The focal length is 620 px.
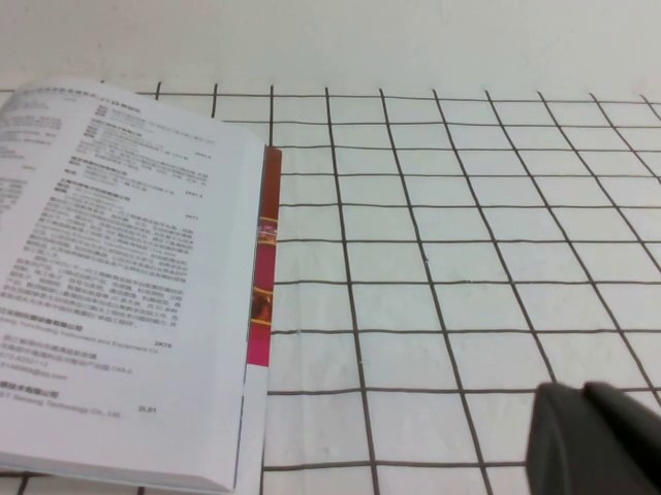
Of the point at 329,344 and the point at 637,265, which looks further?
the point at 637,265

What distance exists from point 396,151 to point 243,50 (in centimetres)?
16.9

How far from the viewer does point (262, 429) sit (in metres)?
0.280

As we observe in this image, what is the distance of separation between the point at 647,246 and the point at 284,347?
255mm

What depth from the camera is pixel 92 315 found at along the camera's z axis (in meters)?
0.305

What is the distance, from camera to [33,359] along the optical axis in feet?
0.912

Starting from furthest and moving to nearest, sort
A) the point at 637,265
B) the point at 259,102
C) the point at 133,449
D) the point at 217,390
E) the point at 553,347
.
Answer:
the point at 259,102 → the point at 637,265 → the point at 553,347 → the point at 217,390 → the point at 133,449

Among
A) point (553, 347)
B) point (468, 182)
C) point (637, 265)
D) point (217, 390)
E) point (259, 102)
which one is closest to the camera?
point (217, 390)

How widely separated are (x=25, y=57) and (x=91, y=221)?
0.288 meters

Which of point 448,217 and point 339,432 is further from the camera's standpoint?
point 448,217

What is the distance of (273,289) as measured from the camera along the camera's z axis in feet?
1.157

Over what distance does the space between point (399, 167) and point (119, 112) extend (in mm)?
203

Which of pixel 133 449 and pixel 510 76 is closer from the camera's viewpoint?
pixel 133 449

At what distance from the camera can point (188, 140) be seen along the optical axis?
0.455 metres

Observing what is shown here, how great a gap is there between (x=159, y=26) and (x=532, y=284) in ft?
1.222

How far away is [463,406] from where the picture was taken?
0.297 meters

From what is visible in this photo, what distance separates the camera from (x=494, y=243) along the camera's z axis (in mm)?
402

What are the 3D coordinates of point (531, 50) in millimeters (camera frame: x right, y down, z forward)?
(182, -190, 553)

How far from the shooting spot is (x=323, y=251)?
38.4 centimetres

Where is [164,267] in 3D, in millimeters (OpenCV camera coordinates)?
(-90, 2, 347)

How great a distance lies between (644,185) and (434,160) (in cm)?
15.8

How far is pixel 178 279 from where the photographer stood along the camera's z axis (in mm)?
340

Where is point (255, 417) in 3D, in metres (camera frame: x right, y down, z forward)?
(-0.032, 0.070, 0.284)
